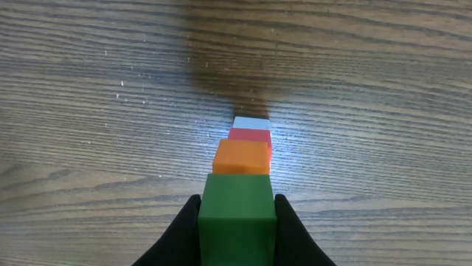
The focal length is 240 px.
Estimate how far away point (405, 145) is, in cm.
17.8
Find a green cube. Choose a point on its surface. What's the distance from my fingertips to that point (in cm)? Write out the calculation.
Where the fingertips would meet: at (235, 209), depth ~ 9.9 cm
Green cube: at (237, 214), depth ~ 8.2 cm
Forward = object depth - fingertip depth = 8.2 - 9.9 = -1.7 cm
Right of the fingertips ~ 0.0 cm
Down from the fingertips ~ -0.4 cm
Straight-line distance = sqrt(forward**2 + right**2 + down**2) = sqrt((-1.7)**2 + 0.0**2 + (-0.4)**2) = 1.7 cm
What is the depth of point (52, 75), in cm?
17.8
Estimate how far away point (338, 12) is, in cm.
14.9
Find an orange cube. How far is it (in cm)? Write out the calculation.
Pixel: (241, 157)
Edge pixels: (215, 156), (268, 157)
Span in the image = sqrt((268 - 215)**2 + (157 - 156)**2) = 53 px
True span ~ 2.5 cm
Depth = focal length * true span / span in the image = 240 * 2.5 / 53 = 11.3 cm
